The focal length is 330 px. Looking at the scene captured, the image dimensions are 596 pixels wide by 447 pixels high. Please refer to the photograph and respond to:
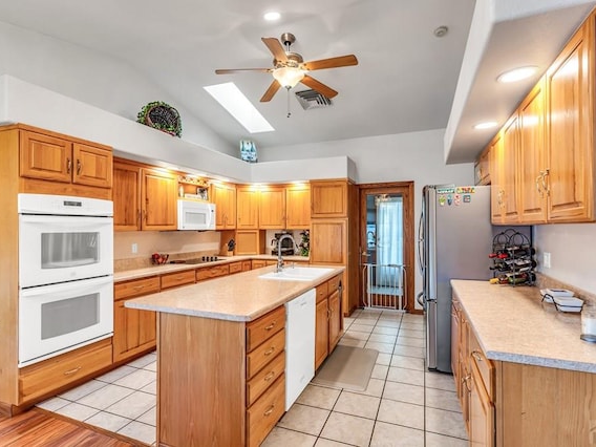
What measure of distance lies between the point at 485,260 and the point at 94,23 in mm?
4278

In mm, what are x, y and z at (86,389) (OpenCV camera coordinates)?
(-1821, 1432, 2830)

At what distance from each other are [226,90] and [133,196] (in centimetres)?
211

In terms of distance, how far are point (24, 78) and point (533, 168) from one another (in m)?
4.15

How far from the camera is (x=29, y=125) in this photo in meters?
2.50

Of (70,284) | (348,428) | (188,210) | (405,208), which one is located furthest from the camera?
(405,208)

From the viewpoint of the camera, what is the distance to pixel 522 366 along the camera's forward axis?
133cm

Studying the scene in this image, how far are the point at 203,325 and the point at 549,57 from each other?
2.22 metres

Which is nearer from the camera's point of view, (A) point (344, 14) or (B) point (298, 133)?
(A) point (344, 14)

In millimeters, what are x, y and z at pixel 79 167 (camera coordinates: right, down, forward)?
(-1905, -488, 2860)

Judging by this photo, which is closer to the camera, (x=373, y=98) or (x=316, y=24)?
(x=316, y=24)

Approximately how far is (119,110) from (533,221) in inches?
166

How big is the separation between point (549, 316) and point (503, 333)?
0.53m

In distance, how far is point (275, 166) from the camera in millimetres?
5551

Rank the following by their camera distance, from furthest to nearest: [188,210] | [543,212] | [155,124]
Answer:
[188,210] > [155,124] > [543,212]

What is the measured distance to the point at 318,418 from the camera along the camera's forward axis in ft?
7.98

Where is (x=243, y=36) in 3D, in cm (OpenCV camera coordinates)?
(-56, -192, 339)

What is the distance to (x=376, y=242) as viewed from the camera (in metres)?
5.71

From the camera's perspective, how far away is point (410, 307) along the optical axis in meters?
5.39

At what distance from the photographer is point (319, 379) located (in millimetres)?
3047

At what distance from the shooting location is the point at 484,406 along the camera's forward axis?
147 centimetres

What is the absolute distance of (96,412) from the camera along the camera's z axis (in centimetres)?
247

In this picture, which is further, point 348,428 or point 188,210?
point 188,210
